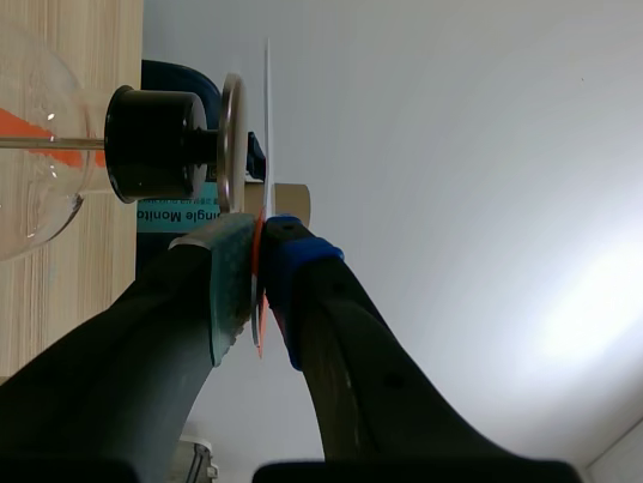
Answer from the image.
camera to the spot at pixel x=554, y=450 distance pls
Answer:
roughly 2161 mm
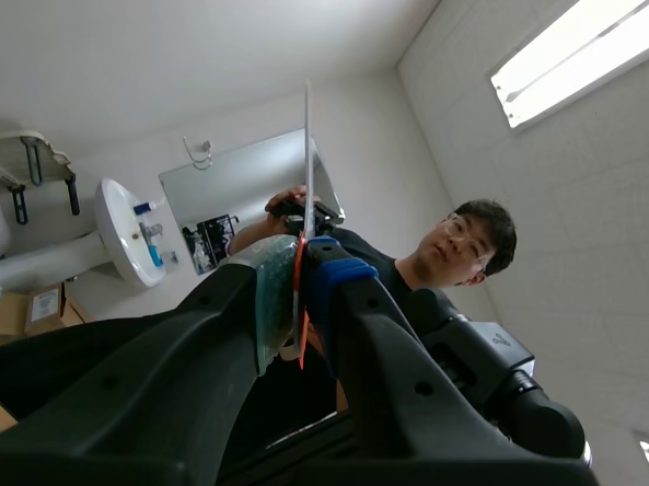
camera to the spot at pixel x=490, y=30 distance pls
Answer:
roughly 1636 mm
